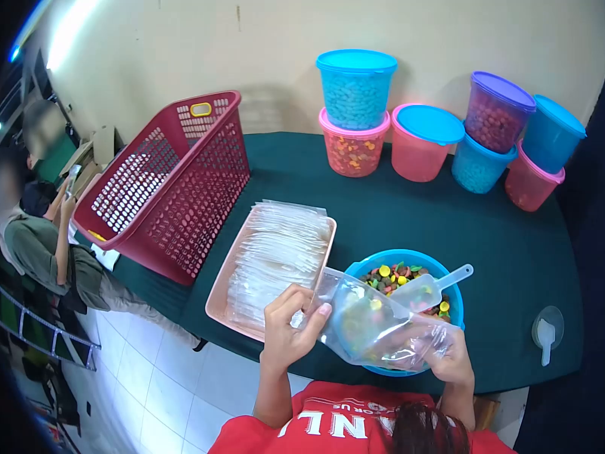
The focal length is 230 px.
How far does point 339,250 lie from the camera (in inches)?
29.21

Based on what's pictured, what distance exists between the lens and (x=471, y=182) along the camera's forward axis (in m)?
0.578

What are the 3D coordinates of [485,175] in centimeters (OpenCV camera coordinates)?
(54.8, -15.3, 52.7)

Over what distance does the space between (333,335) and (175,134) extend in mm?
859

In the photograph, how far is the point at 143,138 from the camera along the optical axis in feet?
2.124

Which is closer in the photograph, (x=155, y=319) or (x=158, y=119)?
(x=158, y=119)

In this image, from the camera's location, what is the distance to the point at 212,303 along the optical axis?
48.2 cm

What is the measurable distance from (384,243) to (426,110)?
0.453 metres

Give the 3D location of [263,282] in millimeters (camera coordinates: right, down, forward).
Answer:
(-93, 127, 525)

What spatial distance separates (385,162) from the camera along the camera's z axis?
0.711 m

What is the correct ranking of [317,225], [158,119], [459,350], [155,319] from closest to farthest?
[459,350]
[317,225]
[158,119]
[155,319]

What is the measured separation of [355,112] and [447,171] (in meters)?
0.403

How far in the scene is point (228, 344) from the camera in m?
0.466

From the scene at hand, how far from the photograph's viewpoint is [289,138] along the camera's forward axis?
0.949 metres

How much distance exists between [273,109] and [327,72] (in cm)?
41.1

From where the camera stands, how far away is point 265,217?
1.857 ft

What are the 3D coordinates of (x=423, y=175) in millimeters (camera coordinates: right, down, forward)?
(384, -163, 656)

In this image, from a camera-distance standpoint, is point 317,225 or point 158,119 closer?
point 317,225

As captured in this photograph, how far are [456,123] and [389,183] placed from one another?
296 millimetres

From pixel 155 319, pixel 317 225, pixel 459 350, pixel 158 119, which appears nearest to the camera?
pixel 459 350

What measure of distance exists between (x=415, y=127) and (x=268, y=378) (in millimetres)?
642

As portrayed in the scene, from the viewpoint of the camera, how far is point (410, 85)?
0.555 metres

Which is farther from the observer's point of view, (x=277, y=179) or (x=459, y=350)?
(x=277, y=179)
